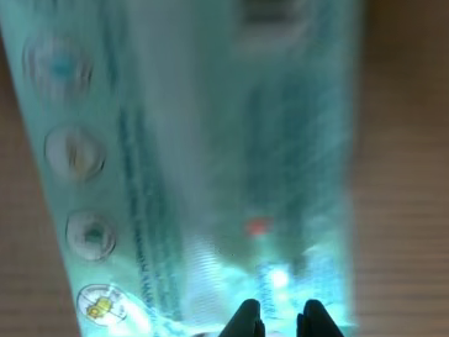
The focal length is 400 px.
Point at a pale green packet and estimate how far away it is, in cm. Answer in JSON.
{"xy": [181, 56], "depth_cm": 9.7}
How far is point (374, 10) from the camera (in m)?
0.11
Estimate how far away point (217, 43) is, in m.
0.10
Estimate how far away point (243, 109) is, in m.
0.10
